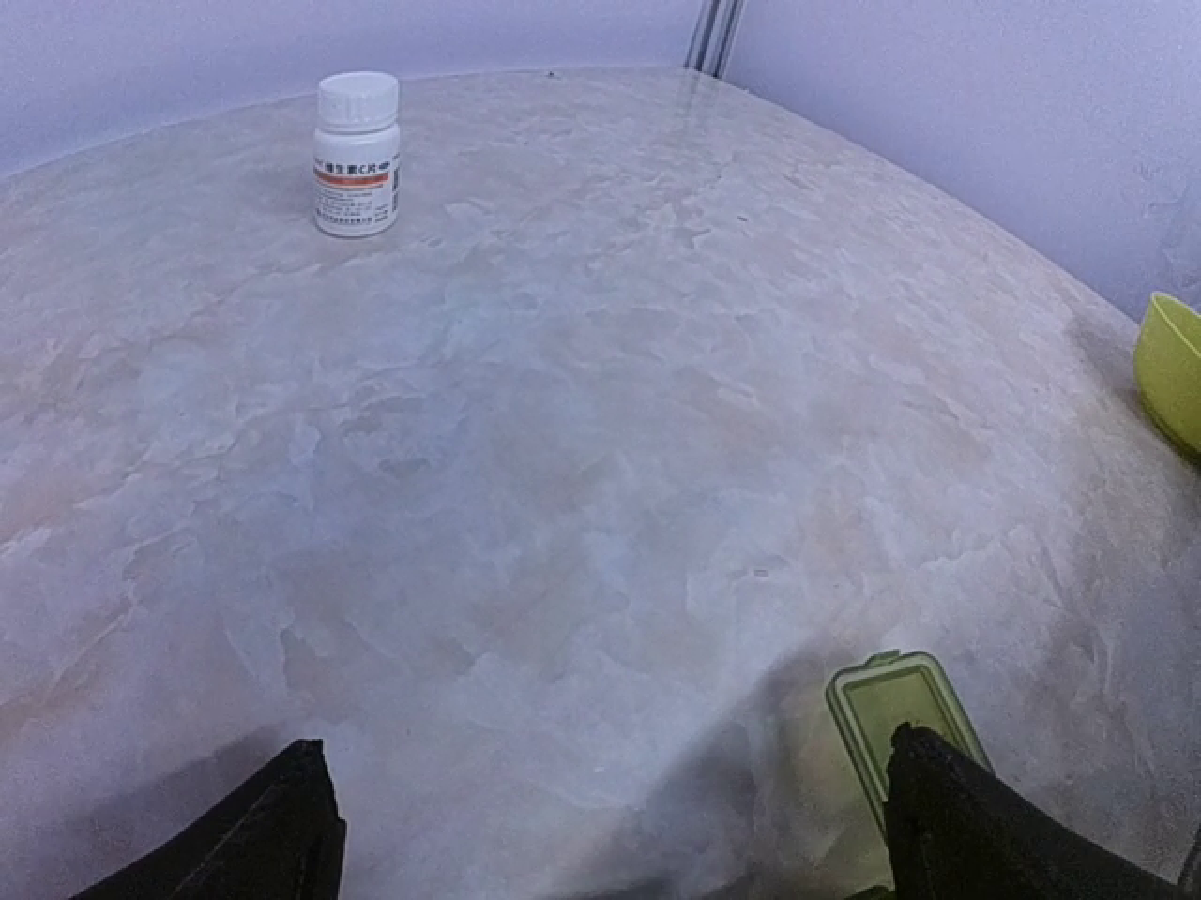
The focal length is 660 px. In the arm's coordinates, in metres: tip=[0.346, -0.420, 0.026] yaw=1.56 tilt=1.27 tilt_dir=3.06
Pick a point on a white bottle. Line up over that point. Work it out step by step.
White bottle: pixel (357, 139)
Going straight down, the gripper lands at: (587, 812)
Offset right in the image ~ -0.091 m
Offset up in the image ~ 0.192 m
Image right, in the arm's axes = (cos(yaw), sin(yaw)) = (cos(1.56), sin(1.56)) = (0.011, 1.000)
Image up, in the arm's axes = (-sin(yaw), cos(yaw)) = (-1.000, 0.011)
Move = offset right * image right + offset up * image up = -0.091 * (0.011, 1.000) + 0.192 * (-1.000, 0.011) = (-0.193, -0.089) m
Goal = tip + move = (0.346, -0.420) + (-0.193, -0.089) = (0.153, -0.509) m
Length of the move = sqrt((-0.193)**2 + (-0.089)**2) = 0.213 m
Lined up before moving (within 0.02 m)? 0.213 >= 0.02, so no
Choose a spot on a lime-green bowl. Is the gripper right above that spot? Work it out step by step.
Lime-green bowl: pixel (1170, 338)
Going straight down, the gripper lands at: (587, 812)
Offset right in the image ~ 0.280 m
Offset up in the image ~ 0.175 m
Image right, in the arm's axes = (cos(yaw), sin(yaw)) = (cos(1.56), sin(1.56)) = (0.011, 1.000)
Image up, in the arm's axes = (-sin(yaw), cos(yaw)) = (-1.000, 0.011)
Move = offset right * image right + offset up * image up = 0.280 * (0.011, 1.000) + 0.175 * (-1.000, 0.011) = (-0.172, 0.282) m
Goal = tip + move = (0.346, -0.420) + (-0.172, 0.282) = (0.174, -0.138) m
Length of the move = sqrt((-0.172)**2 + 0.282**2) = 0.330 m
Lined up (within 0.02 m)? 0.330 >= 0.02, so no
